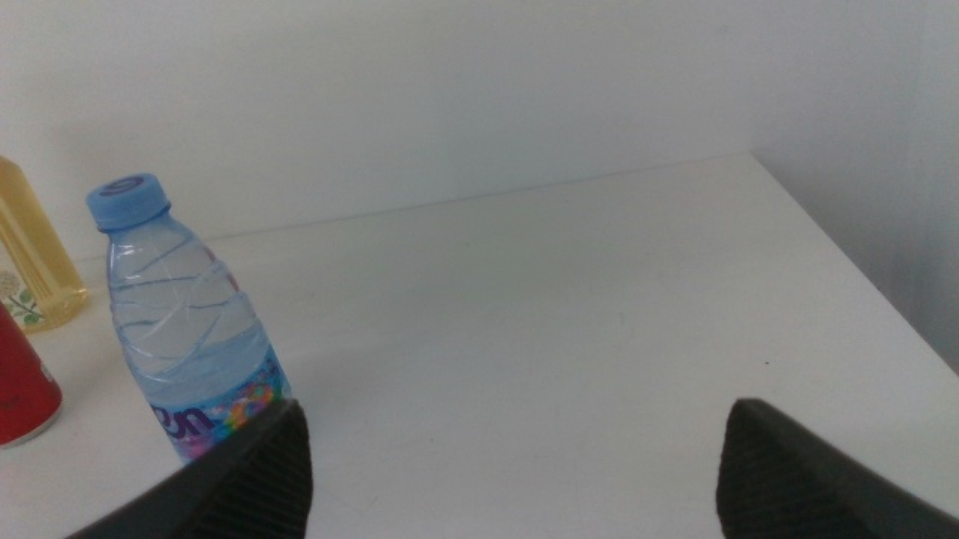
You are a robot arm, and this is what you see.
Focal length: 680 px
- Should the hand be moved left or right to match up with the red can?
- Looks like left.
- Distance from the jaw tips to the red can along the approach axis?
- Close to 27 centimetres.
